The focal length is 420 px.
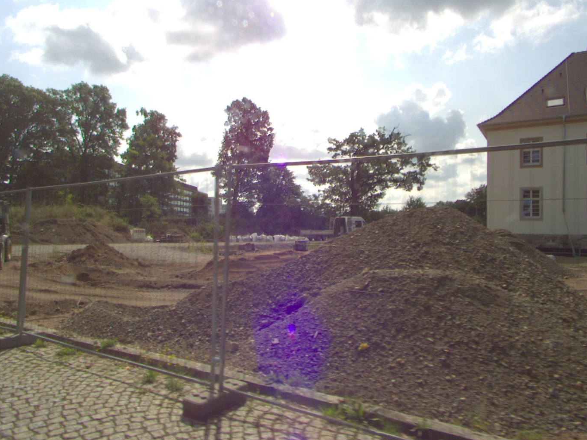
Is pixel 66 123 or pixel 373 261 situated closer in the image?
pixel 373 261

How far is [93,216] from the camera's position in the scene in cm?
3732

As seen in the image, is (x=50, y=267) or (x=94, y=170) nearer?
(x=50, y=267)

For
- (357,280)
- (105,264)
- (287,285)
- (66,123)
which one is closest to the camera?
(357,280)

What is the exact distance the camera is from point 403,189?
221 feet

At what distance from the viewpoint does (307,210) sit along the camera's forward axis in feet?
198

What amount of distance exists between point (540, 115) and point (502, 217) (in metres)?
8.01

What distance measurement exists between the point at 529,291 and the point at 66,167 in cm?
7703

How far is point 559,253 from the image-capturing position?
32.1 meters

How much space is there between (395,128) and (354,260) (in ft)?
198

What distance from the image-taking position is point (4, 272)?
542 inches

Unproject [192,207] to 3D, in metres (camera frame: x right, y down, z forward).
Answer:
(-18.87, -2.19, 77.94)

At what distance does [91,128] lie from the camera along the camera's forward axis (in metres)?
72.3

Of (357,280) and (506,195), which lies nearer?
(357,280)

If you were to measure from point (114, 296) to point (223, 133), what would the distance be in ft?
202

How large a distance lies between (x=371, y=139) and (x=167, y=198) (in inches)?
1422

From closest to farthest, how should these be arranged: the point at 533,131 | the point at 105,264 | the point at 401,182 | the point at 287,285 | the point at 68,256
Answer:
the point at 287,285 < the point at 105,264 < the point at 68,256 < the point at 533,131 < the point at 401,182

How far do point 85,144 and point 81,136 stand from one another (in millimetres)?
4408

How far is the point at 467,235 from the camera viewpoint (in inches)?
290

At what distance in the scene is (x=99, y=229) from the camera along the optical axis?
112 feet

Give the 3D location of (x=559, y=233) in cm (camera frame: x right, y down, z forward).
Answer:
(1981, 98, 3213)

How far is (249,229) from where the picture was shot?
2087 inches

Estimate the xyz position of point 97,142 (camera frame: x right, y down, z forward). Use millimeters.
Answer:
(-33908, -12885, 71940)
